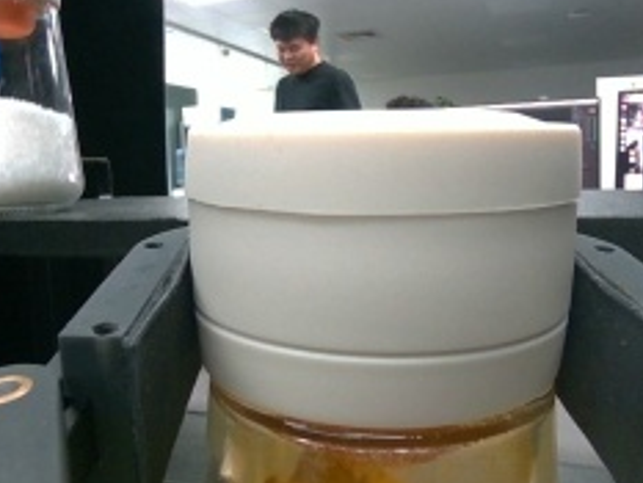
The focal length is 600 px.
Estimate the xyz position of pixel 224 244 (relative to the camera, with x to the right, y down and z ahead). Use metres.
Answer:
(-0.012, 0.000, 0.078)

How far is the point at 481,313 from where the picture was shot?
0.073 m

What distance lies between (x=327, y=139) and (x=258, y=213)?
0.51 inches

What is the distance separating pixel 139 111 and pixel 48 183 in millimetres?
1167

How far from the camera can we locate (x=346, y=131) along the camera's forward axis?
6.7cm

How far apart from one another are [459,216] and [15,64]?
0.830 feet

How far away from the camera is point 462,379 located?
0.074 m

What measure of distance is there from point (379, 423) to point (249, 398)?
0.70 inches

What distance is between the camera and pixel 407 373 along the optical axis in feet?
0.239

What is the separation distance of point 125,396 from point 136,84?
139.6cm

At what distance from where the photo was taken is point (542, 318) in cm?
7.9

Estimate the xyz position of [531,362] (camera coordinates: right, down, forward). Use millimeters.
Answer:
(27, 16, 78)

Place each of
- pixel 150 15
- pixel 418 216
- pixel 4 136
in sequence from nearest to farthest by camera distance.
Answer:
pixel 418 216 < pixel 4 136 < pixel 150 15

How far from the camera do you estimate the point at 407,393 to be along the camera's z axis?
7.3 centimetres

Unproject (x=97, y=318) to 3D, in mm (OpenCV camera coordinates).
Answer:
(-28, 10, 75)

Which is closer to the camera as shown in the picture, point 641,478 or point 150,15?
point 641,478

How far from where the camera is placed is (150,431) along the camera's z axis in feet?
0.249

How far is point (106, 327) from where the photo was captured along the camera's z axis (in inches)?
2.89

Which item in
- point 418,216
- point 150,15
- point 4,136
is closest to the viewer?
point 418,216

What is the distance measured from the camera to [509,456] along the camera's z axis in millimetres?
79

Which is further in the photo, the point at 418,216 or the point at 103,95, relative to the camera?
the point at 103,95

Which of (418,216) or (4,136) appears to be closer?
(418,216)
